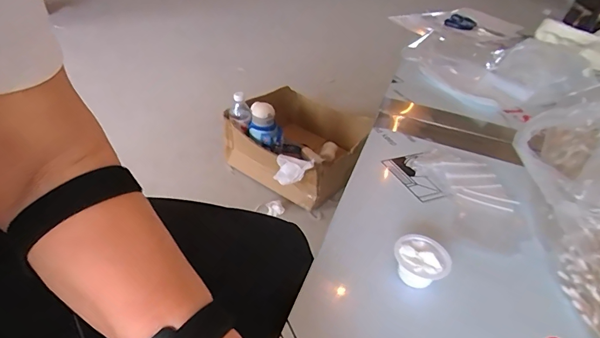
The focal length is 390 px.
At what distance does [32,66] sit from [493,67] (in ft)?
2.780

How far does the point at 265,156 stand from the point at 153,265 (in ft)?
3.003

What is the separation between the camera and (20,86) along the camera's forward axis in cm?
19.8

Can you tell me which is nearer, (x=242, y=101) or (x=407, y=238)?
(x=407, y=238)

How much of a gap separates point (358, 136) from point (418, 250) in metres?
0.899

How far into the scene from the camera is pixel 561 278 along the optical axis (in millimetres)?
408

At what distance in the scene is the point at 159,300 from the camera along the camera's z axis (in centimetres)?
23.2

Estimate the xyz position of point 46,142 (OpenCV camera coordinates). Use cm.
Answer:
(-14.3, -1.5, 22.0)

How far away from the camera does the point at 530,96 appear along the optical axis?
745 millimetres

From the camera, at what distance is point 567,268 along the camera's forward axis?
41.6 centimetres

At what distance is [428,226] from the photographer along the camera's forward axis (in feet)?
1.504

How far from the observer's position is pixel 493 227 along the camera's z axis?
0.466m

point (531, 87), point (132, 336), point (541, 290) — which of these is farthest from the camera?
point (531, 87)

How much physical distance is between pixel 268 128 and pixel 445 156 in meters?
0.669

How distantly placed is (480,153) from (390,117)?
6.10 inches

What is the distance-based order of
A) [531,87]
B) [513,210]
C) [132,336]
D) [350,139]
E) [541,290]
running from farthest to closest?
[350,139] → [531,87] → [513,210] → [541,290] → [132,336]

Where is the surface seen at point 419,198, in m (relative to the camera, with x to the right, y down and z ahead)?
(0.153, 0.038, 0.501)

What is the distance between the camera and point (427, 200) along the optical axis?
49.9cm

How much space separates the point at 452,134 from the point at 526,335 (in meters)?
0.370

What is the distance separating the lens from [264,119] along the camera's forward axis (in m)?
1.150

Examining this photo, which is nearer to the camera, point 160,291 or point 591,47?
point 160,291

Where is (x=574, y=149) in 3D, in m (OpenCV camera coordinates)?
(0.418, -0.030, 0.597)

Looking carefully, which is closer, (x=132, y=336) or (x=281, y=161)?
(x=132, y=336)
